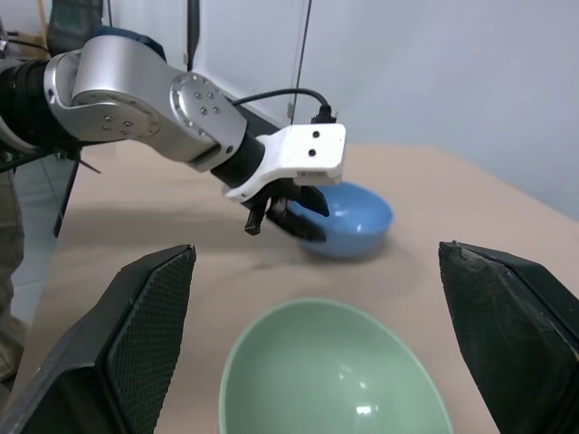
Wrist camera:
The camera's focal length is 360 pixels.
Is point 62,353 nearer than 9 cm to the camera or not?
yes

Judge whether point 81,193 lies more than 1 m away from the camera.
no

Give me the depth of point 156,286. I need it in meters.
approx. 0.075 m

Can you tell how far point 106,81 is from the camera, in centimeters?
approx. 22.1 cm

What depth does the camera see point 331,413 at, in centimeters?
approx. 24.5 cm

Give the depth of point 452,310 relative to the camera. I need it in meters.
approx. 0.094 m

